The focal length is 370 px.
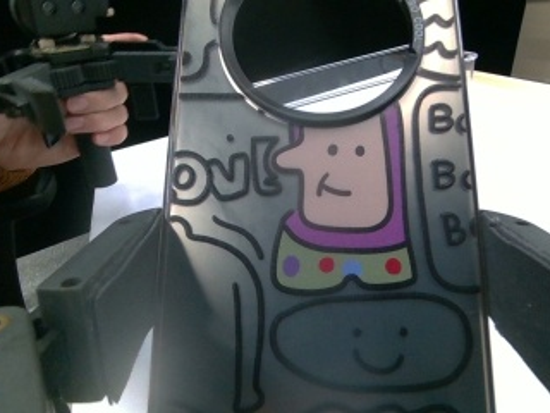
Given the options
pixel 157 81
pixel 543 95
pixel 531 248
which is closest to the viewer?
pixel 531 248

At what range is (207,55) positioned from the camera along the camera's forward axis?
0.296ft

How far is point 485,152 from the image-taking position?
1.101 feet

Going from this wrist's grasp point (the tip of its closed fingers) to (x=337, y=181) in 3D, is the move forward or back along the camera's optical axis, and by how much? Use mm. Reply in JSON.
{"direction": "back", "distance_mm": 31}

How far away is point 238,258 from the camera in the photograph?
3.31 inches

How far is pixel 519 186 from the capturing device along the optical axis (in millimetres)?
282

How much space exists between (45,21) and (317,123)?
0.816 feet

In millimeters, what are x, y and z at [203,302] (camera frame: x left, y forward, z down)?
(16, 84, 21)

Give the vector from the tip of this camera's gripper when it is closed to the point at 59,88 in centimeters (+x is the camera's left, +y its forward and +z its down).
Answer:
(14.8, 12.5, -8.3)

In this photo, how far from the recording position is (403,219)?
0.078 metres

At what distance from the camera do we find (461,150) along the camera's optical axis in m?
0.081

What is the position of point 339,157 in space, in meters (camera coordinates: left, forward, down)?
(-0.014, 0.082, -0.011)

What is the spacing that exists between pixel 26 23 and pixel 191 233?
9.80 inches

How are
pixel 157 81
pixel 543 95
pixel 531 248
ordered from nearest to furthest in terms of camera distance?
pixel 531 248, pixel 157 81, pixel 543 95

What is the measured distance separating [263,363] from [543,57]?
176.7cm

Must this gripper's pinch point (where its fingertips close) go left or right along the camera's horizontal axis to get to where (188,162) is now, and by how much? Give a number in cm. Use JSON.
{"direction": "left", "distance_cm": 3.2}

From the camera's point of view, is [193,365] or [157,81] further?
[157,81]

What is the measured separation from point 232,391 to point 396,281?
0.040 metres

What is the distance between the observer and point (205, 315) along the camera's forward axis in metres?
0.083

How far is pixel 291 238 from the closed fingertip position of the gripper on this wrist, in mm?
32

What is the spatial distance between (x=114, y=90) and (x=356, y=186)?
25.5 centimetres

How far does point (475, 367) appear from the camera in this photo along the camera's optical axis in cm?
7.1

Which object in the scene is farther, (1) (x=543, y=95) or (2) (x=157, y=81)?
(1) (x=543, y=95)

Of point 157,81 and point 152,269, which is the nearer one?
point 152,269

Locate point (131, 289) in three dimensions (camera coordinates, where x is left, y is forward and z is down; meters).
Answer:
(0.029, 0.076, 0.017)

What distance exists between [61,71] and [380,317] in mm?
246

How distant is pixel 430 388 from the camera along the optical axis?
70 millimetres
